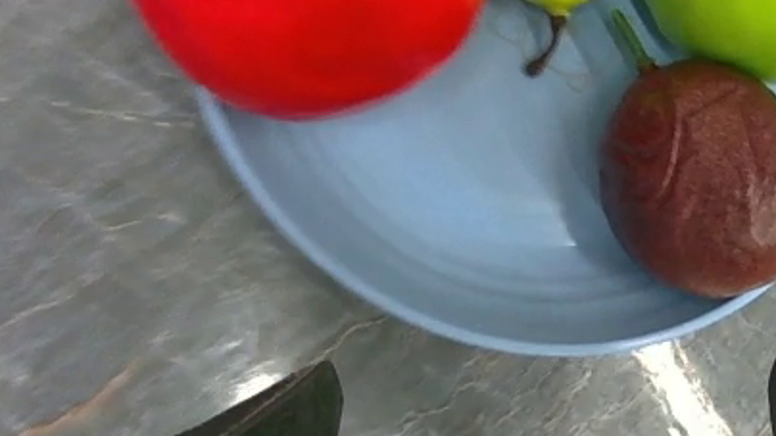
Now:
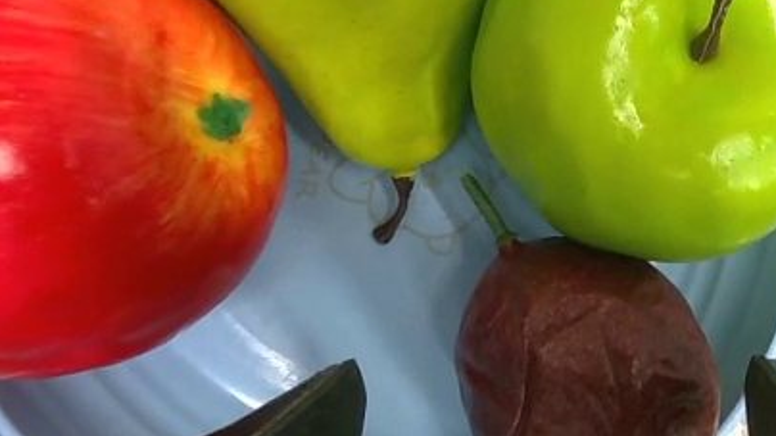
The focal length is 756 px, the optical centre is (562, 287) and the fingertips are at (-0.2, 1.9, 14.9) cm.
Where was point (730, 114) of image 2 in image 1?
out of view
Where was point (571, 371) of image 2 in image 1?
[717, 135]
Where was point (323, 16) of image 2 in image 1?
out of view
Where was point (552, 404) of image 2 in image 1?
[699, 163]
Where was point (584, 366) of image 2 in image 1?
[727, 131]
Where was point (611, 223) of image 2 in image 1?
[748, 25]
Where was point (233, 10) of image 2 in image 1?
out of view
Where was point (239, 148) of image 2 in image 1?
out of view
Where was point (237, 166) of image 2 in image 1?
out of view
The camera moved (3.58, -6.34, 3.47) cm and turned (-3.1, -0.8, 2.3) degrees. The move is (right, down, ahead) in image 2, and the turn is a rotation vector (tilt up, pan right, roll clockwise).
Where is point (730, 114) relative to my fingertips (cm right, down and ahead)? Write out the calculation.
In image 1: out of view, so can't triangulate
Estimated depth ≈ 13.3 cm
Right of the camera = (x - centre x) * depth / focal length = (730 - 562) * 13.3 / 756 = 3.0 cm
Down from the camera = (y - centre y) * depth / focal length = (114 - 287) * 13.3 / 756 = -3.0 cm
Offset = (right, down, depth) - fingertips = (3.0, -3.0, 13.3) - (-0.2, 1.9, 14.9) = (3.2, -4.9, -1.6) cm
Would the fingertips close on that exact spot? no
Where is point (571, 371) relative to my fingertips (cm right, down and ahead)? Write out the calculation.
In image 1: (717, 135)
Lens distortion: small
With the camera's turn undone = (717, 135) rotated by (3.1, 0.8, -2.3) degrees = (723, 85)
Shift in y = 85 - 371 = -286 px
Pixels from centre = 85 - 287 = -202 px
Depth = (focal length * move down - pixels from centre * move ahead) / shift = (756 * (-6.34) - (-202) * 3.47) / (-286) = (-4793.04 - (-700.94)) / (-286) = -4092.1 / (-286) = 14.3 cm
Right of the camera = (x - centre x) * depth / focal length = (571 - 562) * 14.3 / 756 = 0.2 cm
Down from the camera = (y - centre y) * depth / focal length = (371 - 287) * 14.3 / 756 = 1.6 cm
Offset = (right, down, depth) - fingertips = (0.2, 1.6, 14.3) - (-0.2, 1.9, 14.9) = (0.4, -0.3, -0.6) cm
Would the fingertips close on that exact spot? yes
